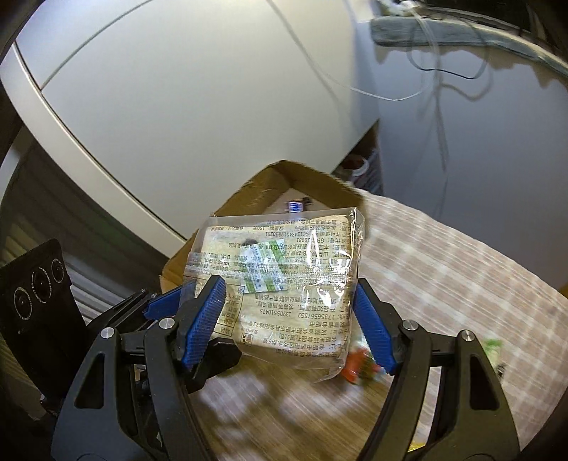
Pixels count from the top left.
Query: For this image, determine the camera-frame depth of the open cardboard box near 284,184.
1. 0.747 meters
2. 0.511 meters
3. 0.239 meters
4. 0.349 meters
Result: 4
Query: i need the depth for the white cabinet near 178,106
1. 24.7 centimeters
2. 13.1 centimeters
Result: 1
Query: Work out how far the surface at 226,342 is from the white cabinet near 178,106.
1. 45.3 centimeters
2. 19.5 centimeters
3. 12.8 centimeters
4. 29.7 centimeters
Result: 4
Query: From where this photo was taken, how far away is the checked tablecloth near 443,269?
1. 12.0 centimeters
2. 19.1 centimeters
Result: 2
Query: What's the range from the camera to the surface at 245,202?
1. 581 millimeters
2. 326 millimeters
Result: 2
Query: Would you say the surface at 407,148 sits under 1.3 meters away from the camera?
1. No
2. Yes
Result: 2
